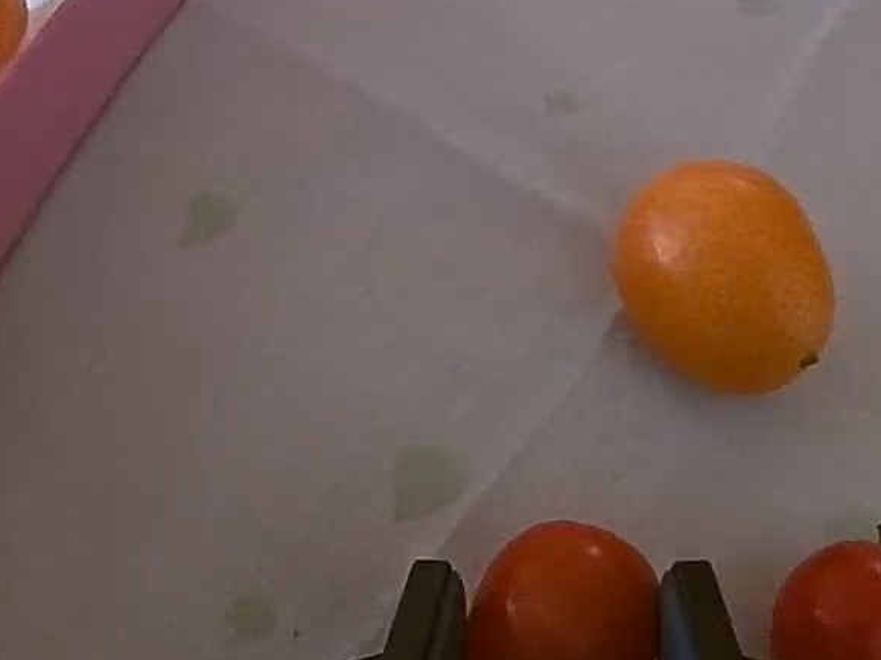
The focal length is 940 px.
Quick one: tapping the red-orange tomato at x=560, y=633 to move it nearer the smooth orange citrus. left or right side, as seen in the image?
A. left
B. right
A. left
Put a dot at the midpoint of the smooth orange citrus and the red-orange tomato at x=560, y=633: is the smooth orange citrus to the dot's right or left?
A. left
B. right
B. right
